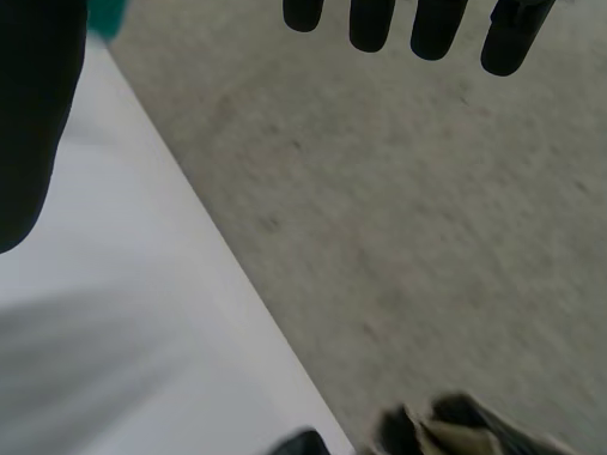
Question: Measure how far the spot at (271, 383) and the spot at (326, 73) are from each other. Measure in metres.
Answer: 0.43 m

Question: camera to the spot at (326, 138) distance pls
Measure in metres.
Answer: 0.68 m

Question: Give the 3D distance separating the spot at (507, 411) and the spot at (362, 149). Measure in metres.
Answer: 0.40 m

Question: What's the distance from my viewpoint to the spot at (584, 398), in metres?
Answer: 0.62 m

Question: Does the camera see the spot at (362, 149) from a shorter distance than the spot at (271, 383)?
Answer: no

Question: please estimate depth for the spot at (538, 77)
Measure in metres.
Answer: 0.63 m

